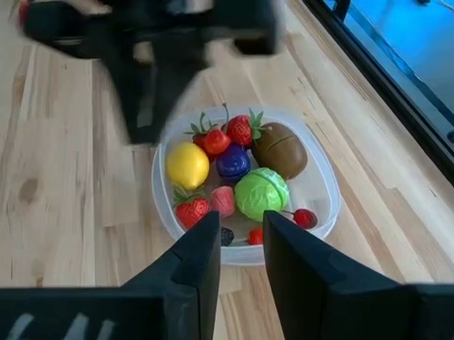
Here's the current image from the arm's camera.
> If the arm must stay on the far side of the red strawberry at (193,208) from the green fruit at (262,189), which side of the red strawberry at (193,208) should it be on, right or left?
left
> Shove the yellow lemon at (186,160) toward the green fruit at (262,189): does it go right or left in this picture?
right
